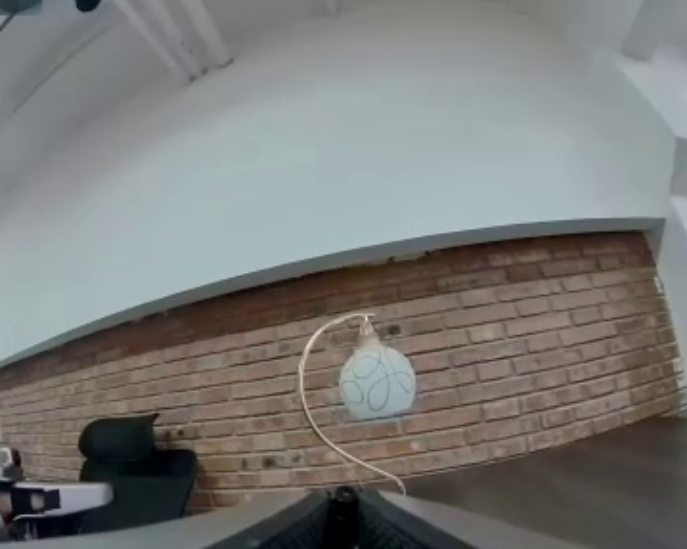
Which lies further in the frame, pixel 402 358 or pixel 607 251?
pixel 607 251

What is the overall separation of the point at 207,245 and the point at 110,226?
0.644m

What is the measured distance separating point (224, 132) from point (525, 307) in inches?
53.79

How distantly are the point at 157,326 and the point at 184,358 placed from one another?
21.0cm

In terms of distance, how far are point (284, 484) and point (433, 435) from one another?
1.619 feet

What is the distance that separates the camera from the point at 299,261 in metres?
0.885

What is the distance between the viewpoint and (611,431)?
1.978 ft

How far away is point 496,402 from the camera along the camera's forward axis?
73.3 centimetres

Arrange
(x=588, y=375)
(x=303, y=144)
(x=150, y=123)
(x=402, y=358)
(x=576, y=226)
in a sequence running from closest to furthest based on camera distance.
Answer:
(x=402, y=358)
(x=588, y=375)
(x=576, y=226)
(x=303, y=144)
(x=150, y=123)

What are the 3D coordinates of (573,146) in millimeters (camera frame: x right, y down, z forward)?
(837, -527, 915)

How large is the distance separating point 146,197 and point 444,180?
47.55 inches

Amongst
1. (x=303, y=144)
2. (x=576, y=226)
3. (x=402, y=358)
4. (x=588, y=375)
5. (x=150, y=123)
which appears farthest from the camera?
(x=150, y=123)

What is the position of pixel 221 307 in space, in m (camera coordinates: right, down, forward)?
(-0.453, 0.107, 1.026)

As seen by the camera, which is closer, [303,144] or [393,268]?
[393,268]

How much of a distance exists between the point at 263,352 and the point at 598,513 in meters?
0.957

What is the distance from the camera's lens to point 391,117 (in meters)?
1.076

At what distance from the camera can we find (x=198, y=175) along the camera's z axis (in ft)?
3.755

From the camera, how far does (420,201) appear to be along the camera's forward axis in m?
0.896

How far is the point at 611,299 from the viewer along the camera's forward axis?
79.7cm

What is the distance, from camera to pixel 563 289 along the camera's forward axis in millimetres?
841

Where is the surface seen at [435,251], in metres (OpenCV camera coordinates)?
(0.308, -0.084, 0.969)

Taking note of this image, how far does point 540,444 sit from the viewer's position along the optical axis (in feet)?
2.141
